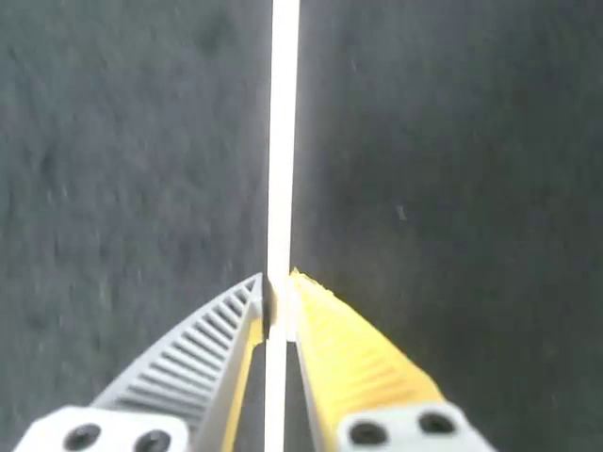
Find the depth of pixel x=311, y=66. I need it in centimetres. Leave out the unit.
14.1
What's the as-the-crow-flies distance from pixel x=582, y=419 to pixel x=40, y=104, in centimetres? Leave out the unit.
25.5
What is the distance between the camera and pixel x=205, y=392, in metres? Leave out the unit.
0.085
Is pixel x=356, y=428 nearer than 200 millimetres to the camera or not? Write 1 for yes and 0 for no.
1
